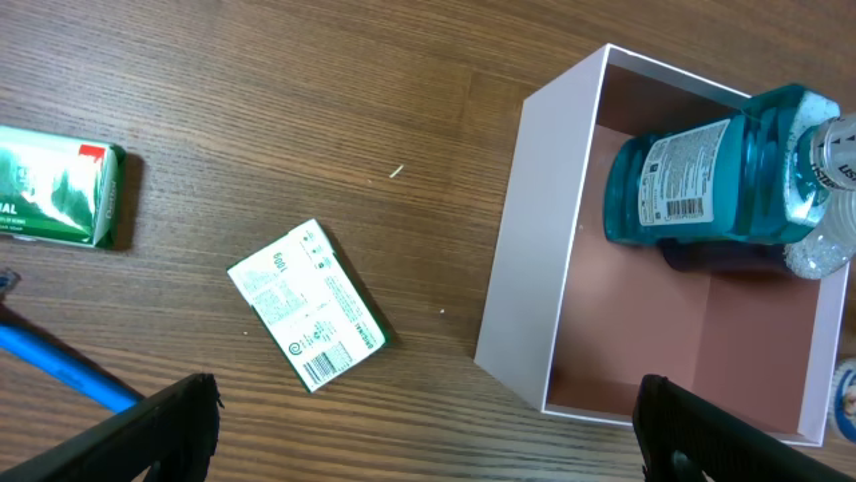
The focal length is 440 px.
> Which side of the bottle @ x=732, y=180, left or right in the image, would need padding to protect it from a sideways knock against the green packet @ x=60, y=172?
Left.
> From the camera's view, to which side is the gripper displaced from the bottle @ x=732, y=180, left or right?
Left.
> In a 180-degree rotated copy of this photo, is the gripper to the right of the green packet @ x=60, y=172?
No.
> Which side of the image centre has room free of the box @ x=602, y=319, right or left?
Left.
